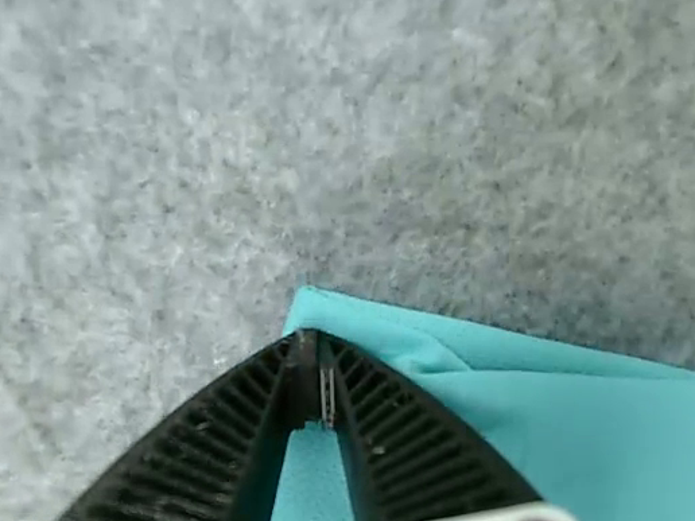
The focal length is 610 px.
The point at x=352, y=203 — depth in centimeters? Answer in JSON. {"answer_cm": 11.5}
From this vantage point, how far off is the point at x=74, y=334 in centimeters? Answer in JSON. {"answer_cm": 11.9}
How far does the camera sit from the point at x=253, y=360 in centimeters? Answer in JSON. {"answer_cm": 11.5}
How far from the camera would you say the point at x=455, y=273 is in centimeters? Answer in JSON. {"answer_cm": 12.1}
